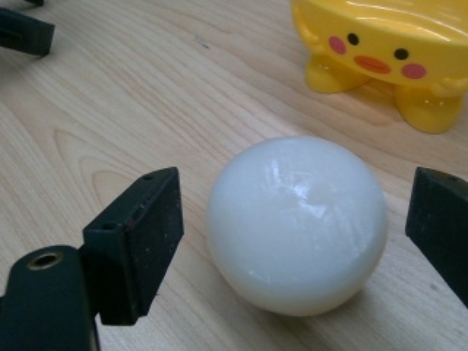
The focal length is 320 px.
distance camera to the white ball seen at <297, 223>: 10.4 cm
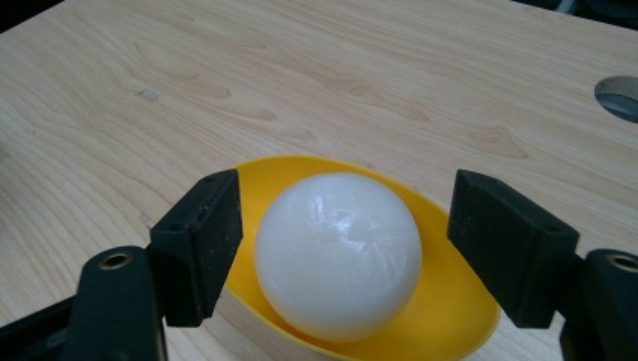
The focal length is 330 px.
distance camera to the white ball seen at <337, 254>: 11.7 cm
